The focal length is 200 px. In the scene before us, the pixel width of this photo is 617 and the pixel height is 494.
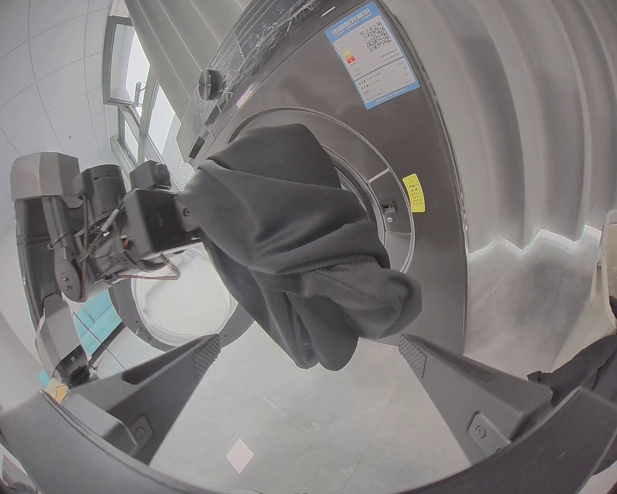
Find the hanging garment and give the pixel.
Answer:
(287, 234)

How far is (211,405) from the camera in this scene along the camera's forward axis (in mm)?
632

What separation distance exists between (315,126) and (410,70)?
0.14 meters

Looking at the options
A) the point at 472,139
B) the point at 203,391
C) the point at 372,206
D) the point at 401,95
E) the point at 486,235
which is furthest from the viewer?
the point at 203,391

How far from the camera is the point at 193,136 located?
38.6cm

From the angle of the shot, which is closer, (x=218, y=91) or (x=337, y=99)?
(x=337, y=99)

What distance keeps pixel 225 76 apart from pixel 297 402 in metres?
0.83

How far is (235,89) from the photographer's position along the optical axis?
0.826ft

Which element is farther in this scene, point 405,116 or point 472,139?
point 472,139

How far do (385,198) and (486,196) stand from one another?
1.774 ft

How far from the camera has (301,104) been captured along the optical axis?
23.0 centimetres

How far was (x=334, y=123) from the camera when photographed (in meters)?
0.23

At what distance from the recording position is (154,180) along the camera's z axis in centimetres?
14.9

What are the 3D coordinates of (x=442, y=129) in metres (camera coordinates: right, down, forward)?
(0.148, -0.127, 0.166)

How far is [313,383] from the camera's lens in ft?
1.84

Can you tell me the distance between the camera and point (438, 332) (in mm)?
376

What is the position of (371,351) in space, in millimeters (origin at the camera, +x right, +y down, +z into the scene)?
(199, 333, 562)

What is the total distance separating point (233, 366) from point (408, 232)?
2.965ft
